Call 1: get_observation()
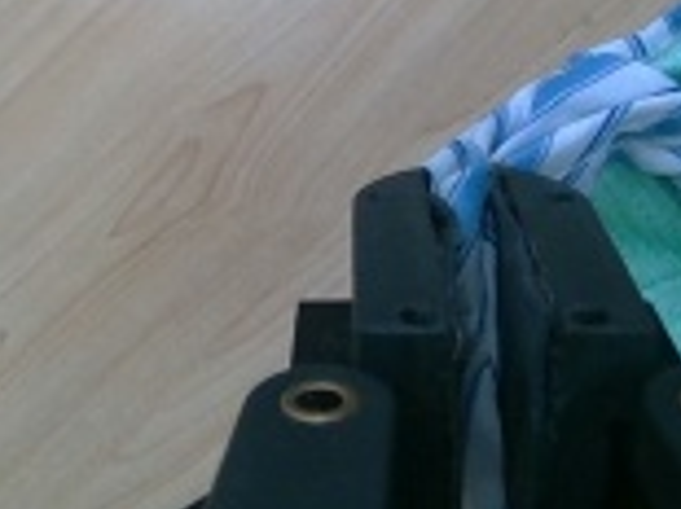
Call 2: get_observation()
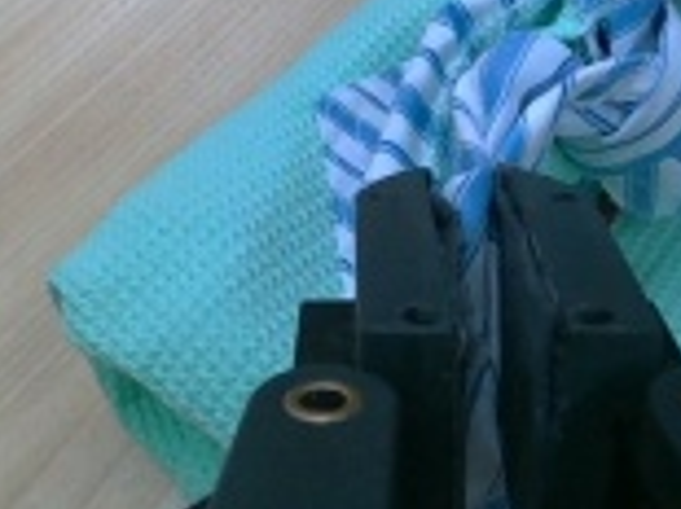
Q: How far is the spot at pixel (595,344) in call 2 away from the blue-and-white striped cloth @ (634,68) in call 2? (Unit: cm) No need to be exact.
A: 5
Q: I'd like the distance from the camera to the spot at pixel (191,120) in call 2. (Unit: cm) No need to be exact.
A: 20
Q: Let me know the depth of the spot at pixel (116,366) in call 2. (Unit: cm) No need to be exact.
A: 16
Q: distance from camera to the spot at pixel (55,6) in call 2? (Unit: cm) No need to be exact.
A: 22
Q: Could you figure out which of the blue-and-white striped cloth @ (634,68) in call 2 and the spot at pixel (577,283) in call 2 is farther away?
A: blue-and-white striped cloth @ (634,68) in call 2
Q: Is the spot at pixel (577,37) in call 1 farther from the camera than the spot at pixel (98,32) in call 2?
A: Yes.
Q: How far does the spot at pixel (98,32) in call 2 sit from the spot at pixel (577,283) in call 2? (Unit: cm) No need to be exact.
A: 17
